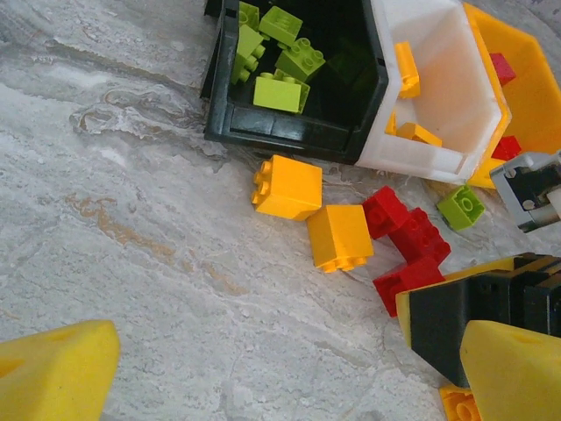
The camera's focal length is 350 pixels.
What's the depth to the white container?
Answer:
0.346 m
Could you tell me the width of the green lego?
Answer:
0.040 m
Roughly how far is the white container at (438,88) from the green lego at (462,207) in the actual scene?
Answer:
0.124 m
